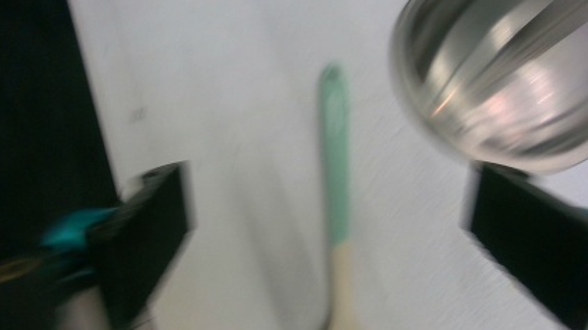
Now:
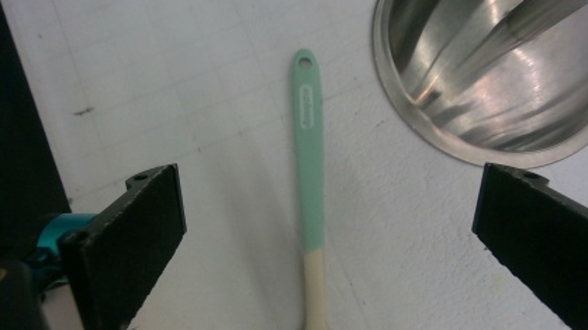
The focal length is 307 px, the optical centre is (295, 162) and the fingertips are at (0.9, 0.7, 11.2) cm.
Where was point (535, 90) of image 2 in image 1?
[545, 105]
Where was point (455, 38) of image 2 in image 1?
[467, 58]
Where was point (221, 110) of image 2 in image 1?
[258, 116]
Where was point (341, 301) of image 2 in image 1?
[366, 292]
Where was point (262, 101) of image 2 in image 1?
[295, 108]
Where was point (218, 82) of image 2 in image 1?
[256, 91]
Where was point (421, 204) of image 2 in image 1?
[440, 205]
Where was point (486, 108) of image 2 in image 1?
[500, 120]
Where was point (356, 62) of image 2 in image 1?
[379, 75]
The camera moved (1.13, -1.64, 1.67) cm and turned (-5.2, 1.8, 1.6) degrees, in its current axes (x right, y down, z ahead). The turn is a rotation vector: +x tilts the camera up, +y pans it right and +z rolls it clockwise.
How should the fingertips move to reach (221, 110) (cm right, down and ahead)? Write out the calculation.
Match in image 1: (258, 116)
Lens distortion: small
With the camera's turn undone = (258, 116) rotated by (5.2, -1.8, -1.6) degrees = (246, 88)
Disparity in x = 246 - 221 = 25 px
Pixels from centre = 246 - 295 = -49 px
Depth = (focal length * move right - pixels from centre * move ahead) / disparity = (307 * 1.13 - (-49) * 1.67) / 25 = (346.91 - (-81.83)) / 25 = 428.74 / 25 = 17.1 cm
Right of the camera = (x - centre x) * depth / focal length = (221 - 295) * 17.1 / 307 = -4.1 cm
Down from the camera = (y - centre y) * depth / focal length = (110 - 162) * 17.1 / 307 = -2.9 cm
From the fingertips = (right, down, depth) - fingertips = (-4.1, -2.9, 17.1) - (0.9, 0.7, 11.2) = (-5.0, -3.6, 5.9) cm
Between the fingers? no
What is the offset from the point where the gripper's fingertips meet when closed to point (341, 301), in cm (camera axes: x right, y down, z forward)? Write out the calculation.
Match in image 1: (366, 292)
Lens distortion: small
With the camera's turn undone = (366, 292) rotated by (5.2, -1.8, -1.6) degrees = (357, 258)
Disparity in y = 258 - 301 = -43 px
Pixels from centre = 258 - 162 = 96 px
Depth = (focal length * move down - pixels from centre * move ahead) / disparity = (307 * (-1.64) - 96 * 1.67) / (-43) = (-503.48 - 160.32) / (-43) = -663.8 / (-43) = 15.4 cm
Right of the camera = (x - centre x) * depth / focal length = (341 - 295) * 15.4 / 307 = 2.3 cm
Down from the camera = (y - centre y) * depth / focal length = (301 - 162) * 15.4 / 307 = 7.0 cm
From the fingertips = (right, down, depth) - fingertips = (2.3, 7.0, 15.4) - (0.9, 0.7, 11.2) = (1.4, 6.3, 4.2) cm
Between the fingers? no
